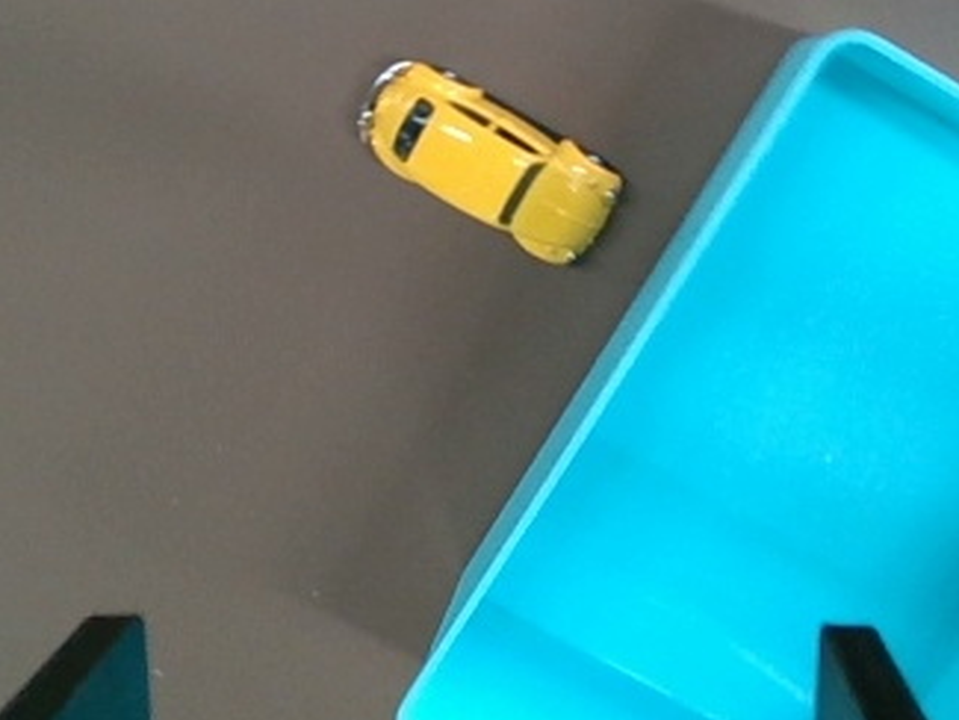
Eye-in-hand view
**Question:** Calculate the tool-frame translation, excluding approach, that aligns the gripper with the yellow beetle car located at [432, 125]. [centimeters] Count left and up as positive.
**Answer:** [4.0, 6.8]

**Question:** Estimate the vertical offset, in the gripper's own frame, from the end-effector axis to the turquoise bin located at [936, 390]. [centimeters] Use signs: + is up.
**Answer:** -4.8

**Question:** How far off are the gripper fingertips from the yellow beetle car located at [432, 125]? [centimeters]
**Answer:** 30.9

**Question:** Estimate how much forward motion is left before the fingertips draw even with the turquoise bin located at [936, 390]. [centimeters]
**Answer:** 32.7

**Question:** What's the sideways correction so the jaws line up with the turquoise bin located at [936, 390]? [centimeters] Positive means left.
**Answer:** -17.4

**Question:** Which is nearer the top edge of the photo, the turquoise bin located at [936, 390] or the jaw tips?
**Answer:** the turquoise bin located at [936, 390]

